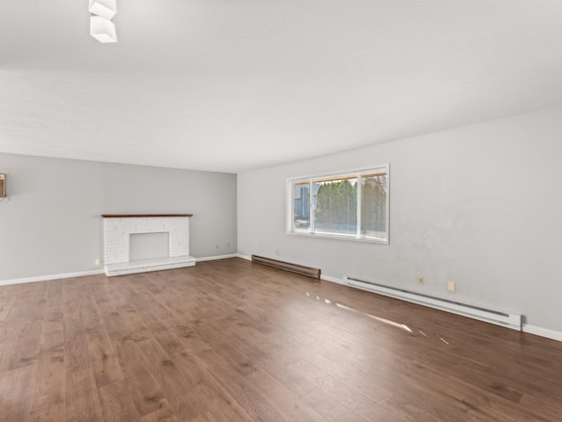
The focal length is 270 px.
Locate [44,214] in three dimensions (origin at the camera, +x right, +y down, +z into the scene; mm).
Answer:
(-4495, 75, 5312)

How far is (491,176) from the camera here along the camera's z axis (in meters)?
3.20

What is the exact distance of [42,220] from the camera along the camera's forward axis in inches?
209

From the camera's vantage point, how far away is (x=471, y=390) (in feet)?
6.51

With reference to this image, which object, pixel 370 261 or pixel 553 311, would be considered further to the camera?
pixel 370 261

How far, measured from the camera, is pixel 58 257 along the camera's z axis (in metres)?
5.45

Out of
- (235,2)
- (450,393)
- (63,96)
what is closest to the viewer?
(235,2)

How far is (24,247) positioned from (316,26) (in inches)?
249

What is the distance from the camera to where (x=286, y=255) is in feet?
20.3

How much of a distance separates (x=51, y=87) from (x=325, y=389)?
329 cm

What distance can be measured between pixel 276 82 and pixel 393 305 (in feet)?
10.6

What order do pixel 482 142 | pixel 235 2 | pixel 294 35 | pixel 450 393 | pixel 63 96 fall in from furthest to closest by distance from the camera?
pixel 482 142
pixel 63 96
pixel 450 393
pixel 294 35
pixel 235 2

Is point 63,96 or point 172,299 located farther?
point 172,299

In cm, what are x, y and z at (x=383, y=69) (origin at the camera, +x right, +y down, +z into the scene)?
(76, -104, 201)

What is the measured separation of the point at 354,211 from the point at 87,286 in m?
4.91

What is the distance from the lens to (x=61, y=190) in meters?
5.48

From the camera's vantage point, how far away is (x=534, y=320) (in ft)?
9.56

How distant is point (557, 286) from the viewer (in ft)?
9.10

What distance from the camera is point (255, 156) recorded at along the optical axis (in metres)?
5.33

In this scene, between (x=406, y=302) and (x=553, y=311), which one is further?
(x=406, y=302)

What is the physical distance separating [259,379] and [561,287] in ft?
10.3

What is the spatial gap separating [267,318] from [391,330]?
4.73ft

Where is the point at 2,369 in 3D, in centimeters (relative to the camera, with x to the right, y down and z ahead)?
(-234, 133, 235)
